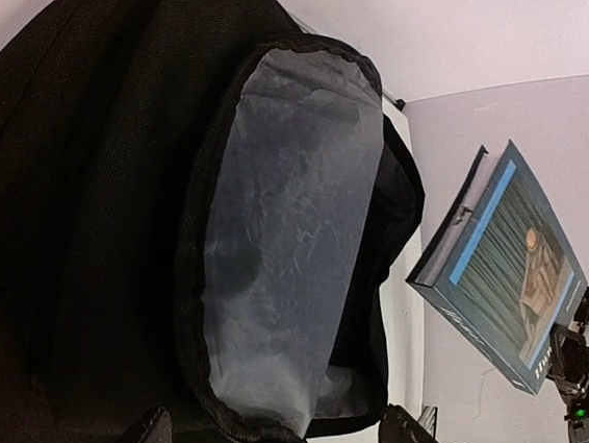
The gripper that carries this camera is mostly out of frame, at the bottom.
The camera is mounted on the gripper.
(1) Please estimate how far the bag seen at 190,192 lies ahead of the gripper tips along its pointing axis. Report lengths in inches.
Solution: About 2.5 in
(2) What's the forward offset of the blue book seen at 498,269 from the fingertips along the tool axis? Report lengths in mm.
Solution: About 194 mm
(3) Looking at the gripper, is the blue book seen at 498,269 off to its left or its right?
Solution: Right
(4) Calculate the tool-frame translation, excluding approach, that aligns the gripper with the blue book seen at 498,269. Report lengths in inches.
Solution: Right 8.2 in / down 2.5 in
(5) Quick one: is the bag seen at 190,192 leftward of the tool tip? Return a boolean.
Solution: True
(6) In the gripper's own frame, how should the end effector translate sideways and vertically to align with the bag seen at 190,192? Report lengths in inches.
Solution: Left 1.4 in / up 1.9 in
